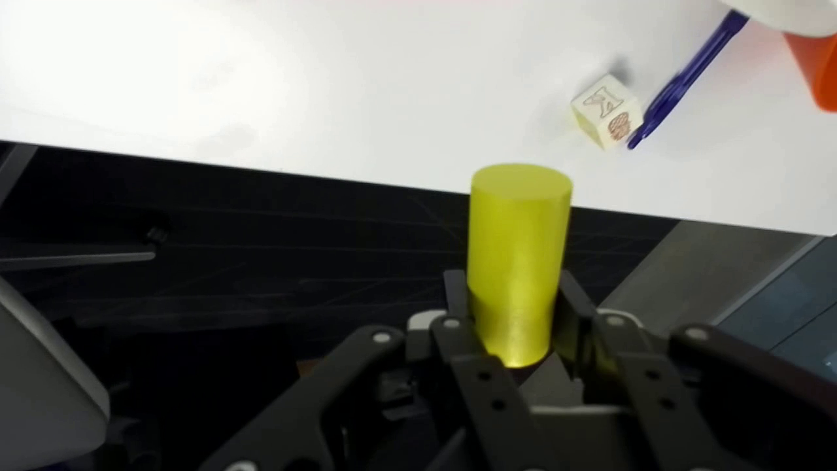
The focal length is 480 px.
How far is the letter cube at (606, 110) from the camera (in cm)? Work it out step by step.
Physical size ≈ 4.4 cm
Endpoints: (585, 89), (630, 135)
Apparent size = √((630 − 585)² + (135 − 89)²) = 64 px
Depth = focal length × physical size ÷ apparent size = 480 × 4.4 ÷ 64 = 33.0 cm
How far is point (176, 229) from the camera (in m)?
1.28
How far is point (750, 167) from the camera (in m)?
0.49
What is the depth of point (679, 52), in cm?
32.6
